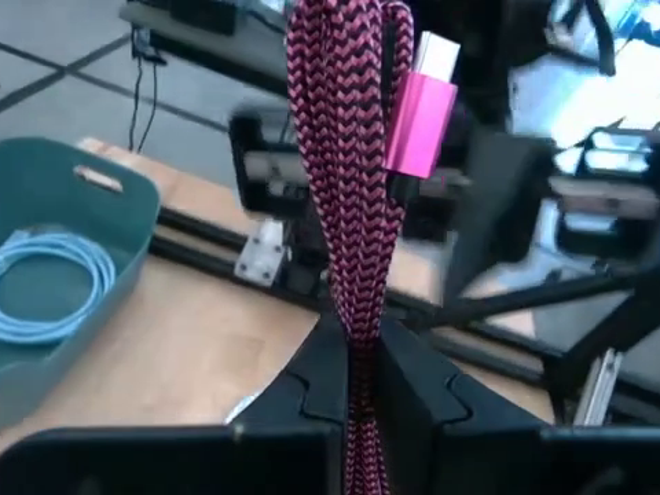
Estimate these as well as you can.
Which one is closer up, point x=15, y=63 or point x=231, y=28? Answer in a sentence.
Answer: That's point x=231, y=28.
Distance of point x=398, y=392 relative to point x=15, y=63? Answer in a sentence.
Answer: I get 294.2 centimetres.
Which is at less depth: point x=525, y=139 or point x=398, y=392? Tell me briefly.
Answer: point x=398, y=392
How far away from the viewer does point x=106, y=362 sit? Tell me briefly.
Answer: Depth: 43.8 centimetres.
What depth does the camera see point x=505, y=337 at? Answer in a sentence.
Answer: The depth is 61.8 centimetres.
